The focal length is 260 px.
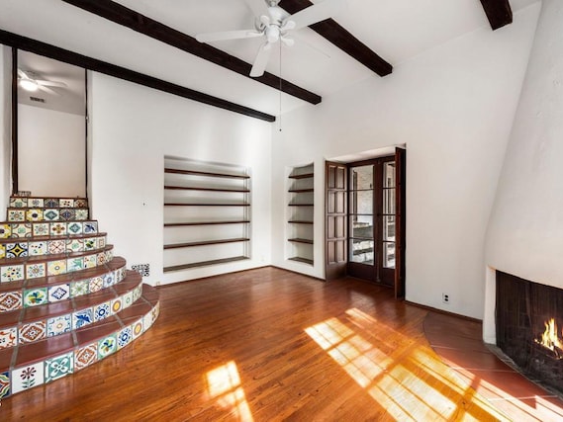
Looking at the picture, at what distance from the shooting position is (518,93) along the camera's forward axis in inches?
101

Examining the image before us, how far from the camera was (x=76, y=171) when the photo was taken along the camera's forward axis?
5.35m

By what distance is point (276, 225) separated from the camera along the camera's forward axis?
5.37 metres

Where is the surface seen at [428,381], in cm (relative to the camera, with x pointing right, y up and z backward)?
(105, -123, -188)

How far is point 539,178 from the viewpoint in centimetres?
187

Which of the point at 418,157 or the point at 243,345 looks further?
the point at 418,157

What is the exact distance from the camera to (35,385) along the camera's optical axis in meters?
1.71

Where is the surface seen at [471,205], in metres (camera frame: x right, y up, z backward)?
(2.07, 0.06, -2.89)

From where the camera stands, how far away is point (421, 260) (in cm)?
331

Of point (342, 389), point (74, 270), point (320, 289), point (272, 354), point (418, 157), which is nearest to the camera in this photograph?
point (342, 389)

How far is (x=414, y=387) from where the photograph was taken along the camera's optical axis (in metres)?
1.82

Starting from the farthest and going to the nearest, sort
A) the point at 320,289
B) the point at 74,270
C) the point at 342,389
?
the point at 320,289 > the point at 74,270 > the point at 342,389

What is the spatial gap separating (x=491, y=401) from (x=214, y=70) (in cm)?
438

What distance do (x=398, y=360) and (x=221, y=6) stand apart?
355cm

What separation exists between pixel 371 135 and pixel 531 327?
2.75 metres

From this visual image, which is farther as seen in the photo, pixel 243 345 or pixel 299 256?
pixel 299 256

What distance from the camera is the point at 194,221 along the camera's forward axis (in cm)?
470

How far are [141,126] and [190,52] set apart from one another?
141 cm

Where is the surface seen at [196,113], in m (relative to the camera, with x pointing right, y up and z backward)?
(-1.46, 1.68, -4.39)

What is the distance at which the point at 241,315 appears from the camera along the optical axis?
9.81 feet

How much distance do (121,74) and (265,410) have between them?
13.8ft

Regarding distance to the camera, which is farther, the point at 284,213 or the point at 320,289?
the point at 284,213

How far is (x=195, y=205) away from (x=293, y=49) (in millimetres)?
2796
